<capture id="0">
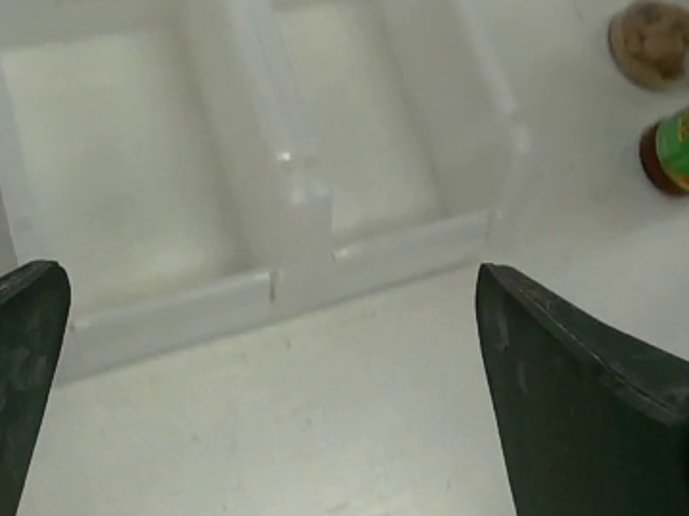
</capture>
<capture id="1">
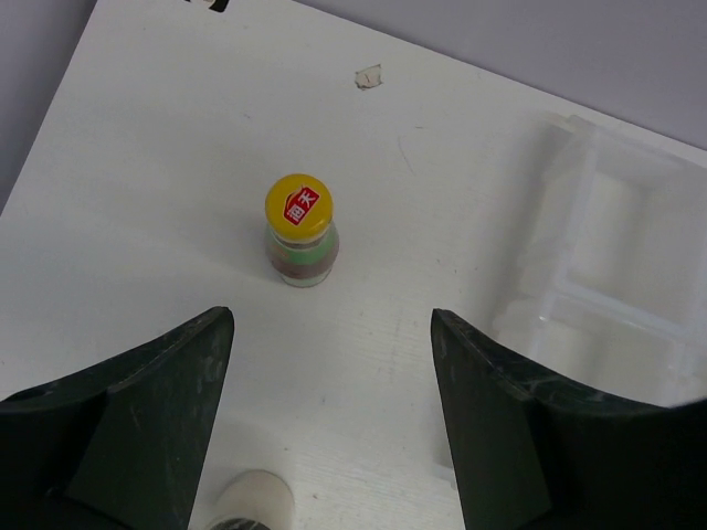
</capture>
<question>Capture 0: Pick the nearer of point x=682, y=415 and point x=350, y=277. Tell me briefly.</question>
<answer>Point x=682, y=415 is closer to the camera.</answer>
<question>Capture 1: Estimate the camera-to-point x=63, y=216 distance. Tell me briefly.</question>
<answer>It's about 385 mm away.</answer>
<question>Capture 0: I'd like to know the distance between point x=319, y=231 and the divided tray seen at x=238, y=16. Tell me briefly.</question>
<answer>Best guess: 104 mm.</answer>
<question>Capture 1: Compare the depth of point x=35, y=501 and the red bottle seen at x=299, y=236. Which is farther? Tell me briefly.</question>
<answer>My answer is the red bottle seen at x=299, y=236.</answer>
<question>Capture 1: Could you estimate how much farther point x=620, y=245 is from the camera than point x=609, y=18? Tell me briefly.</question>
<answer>Estimated 80 mm.</answer>
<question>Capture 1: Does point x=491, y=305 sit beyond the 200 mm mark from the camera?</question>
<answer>yes</answer>
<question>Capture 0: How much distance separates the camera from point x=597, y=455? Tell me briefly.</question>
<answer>About 92 mm from the camera.</answer>
